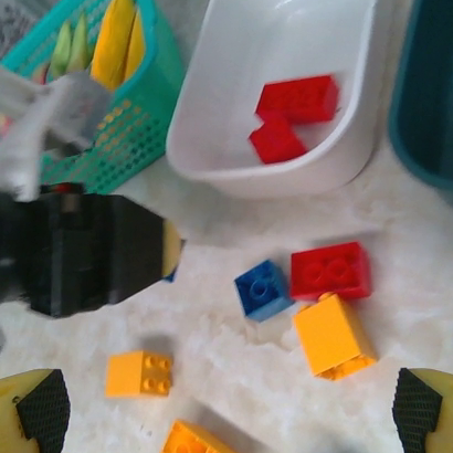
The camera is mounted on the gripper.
Input: Which side of the image is free of the orange lego located at column 336, row 344, left or right?
Options: right | left
Output: left
Input: From the camera's view, which side of the blue brick located at column 263, row 287 faces away from the red lego located at column 332, row 269, right or left, so a sideways reach there won't hit the red lego located at column 332, row 269?
Options: right | left
Output: left
Input: Numbering them 1 and 2 from the right in this photo, which gets number 1, the blue brick located at column 263, row 287 or the orange lego located at column 336, row 344?
Options: the orange lego | the blue brick
Output: the orange lego
Input: If the image were displayed upside down on a monitor, which of the orange lego located at column 336, row 344 or the red lego located at column 332, row 269 would a viewer see further up the screen?
Options: the red lego | the orange lego
Output: the orange lego
